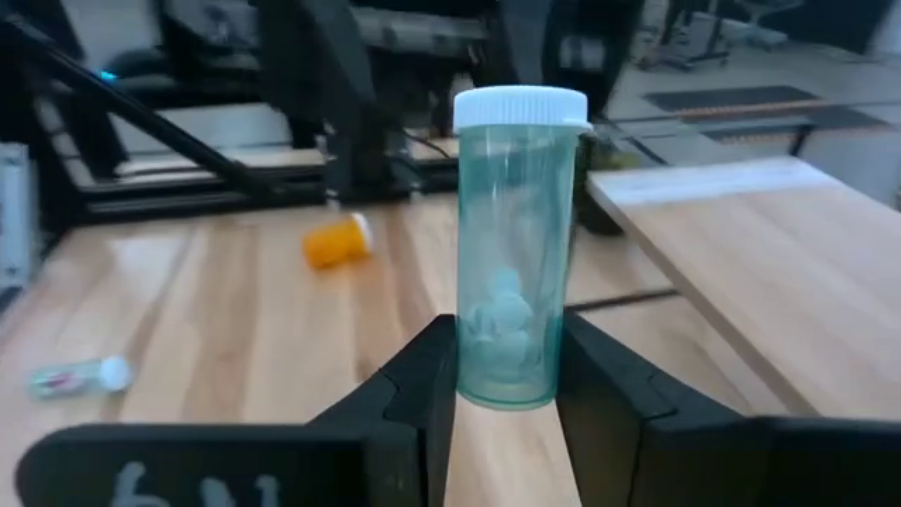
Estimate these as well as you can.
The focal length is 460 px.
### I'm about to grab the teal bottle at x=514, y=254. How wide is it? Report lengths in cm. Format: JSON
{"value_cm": 2.4}

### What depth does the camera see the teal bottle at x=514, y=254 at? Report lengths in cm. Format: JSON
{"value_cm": 9.4}

